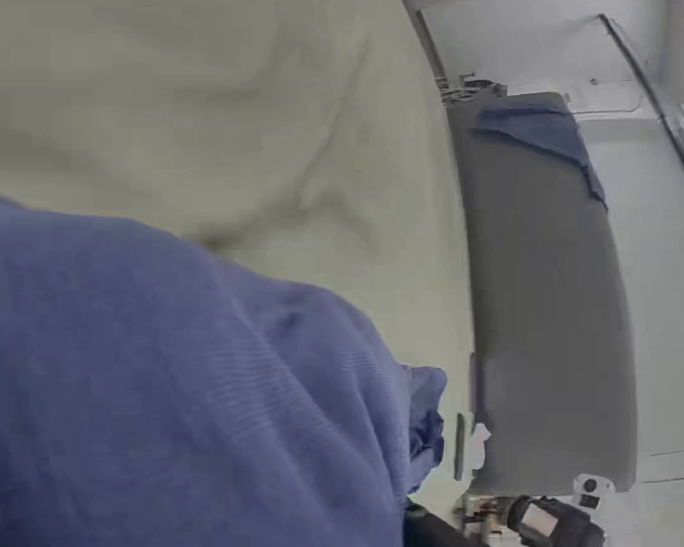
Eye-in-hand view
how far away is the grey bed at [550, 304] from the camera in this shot 38.0in
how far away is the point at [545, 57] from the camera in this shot 246.3in
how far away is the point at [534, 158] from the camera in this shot 45.6in
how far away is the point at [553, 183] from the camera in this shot 43.2in
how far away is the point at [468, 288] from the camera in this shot 42.6in
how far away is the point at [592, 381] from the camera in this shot 32.9in
